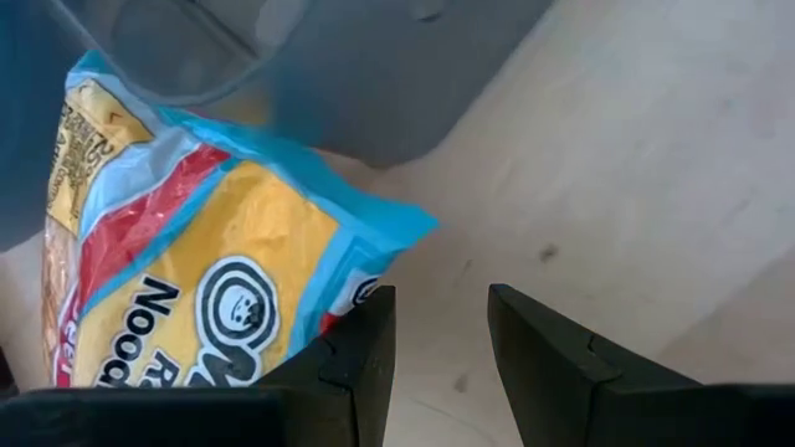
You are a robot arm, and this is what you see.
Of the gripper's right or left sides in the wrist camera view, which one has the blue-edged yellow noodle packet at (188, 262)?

left

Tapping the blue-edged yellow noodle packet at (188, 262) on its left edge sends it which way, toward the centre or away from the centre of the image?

toward the centre

